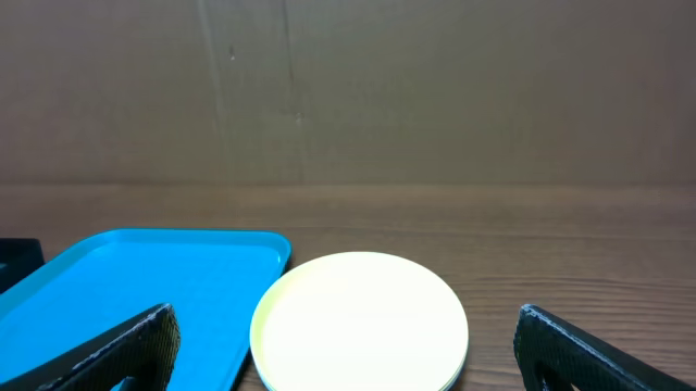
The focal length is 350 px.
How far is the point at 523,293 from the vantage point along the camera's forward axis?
1.192ft

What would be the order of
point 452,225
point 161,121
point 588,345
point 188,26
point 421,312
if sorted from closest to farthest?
1. point 588,345
2. point 421,312
3. point 452,225
4. point 188,26
5. point 161,121

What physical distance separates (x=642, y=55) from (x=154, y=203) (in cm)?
80.0

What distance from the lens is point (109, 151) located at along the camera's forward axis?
0.697 meters

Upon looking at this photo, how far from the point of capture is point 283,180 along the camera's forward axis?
2.190ft

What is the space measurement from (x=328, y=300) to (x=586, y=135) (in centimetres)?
49.4

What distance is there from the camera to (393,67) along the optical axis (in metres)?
0.556

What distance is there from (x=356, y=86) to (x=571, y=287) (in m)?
0.409

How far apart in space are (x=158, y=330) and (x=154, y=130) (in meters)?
0.675

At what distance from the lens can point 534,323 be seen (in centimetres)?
8.5

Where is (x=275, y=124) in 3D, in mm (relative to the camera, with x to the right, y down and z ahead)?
(-122, -123, 623)

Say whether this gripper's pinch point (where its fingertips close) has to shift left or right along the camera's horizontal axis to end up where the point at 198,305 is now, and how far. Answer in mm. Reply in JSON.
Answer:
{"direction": "left", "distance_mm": 154}

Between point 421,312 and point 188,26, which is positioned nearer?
point 421,312

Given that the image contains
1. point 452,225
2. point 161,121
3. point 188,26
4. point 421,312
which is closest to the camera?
point 421,312

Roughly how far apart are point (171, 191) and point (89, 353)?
25.92 inches

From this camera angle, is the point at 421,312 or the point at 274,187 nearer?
the point at 421,312

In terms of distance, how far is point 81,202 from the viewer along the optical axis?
2.105 feet

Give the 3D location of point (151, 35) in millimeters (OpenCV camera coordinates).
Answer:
(-325, -267, 588)

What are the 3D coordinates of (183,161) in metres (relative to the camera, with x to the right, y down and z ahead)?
(-0.313, -0.064, 0.681)

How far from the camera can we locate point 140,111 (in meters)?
0.650

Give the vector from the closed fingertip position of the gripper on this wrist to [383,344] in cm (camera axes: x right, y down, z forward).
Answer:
(3.3, 9.5, 20.7)

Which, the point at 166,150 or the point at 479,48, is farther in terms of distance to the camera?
the point at 166,150

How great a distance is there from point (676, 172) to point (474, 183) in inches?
12.27

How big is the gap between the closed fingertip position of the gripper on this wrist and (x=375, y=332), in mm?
238

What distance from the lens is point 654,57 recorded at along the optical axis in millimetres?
500

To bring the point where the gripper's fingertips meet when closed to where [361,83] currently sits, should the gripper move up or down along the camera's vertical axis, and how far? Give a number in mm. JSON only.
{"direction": "up", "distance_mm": 215}

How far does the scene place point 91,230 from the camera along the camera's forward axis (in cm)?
53.9
